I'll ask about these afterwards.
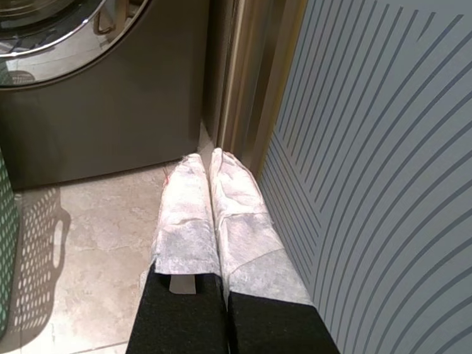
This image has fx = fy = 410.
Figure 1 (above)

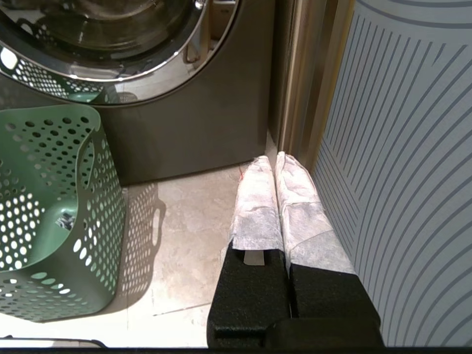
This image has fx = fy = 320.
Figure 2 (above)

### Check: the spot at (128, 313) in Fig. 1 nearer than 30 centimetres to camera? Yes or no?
No

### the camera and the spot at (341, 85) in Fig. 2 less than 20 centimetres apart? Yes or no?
No

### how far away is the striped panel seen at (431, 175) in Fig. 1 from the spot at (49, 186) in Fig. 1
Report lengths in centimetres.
81.3 centimetres or so.

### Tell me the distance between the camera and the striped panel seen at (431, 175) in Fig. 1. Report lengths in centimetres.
24.5 centimetres, roughly.

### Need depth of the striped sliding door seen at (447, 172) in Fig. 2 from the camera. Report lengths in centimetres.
It's 21.8 centimetres away.

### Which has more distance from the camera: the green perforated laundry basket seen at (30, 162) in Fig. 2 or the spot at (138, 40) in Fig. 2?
The green perforated laundry basket seen at (30, 162) in Fig. 2 is the farther one.

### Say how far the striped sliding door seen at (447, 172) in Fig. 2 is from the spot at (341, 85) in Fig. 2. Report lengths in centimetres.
Just about 16.8 centimetres.

